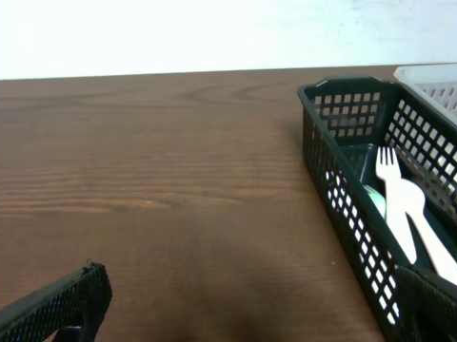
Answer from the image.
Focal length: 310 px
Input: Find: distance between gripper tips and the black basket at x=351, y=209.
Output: I'd put it at 0.173 m.
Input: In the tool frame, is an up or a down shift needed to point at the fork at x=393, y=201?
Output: In the end effector's frame, the vertical direction toward the fork at x=393, y=201 is down.
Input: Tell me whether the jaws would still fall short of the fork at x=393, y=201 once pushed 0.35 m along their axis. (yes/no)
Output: no
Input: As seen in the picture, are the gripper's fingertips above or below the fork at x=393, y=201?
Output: In the picture, the gripper's fingertips are below the fork at x=393, y=201.
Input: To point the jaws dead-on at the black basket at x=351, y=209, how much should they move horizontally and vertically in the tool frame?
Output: It's 0.083 m to the right and 0.063 m down in the gripper's frame.
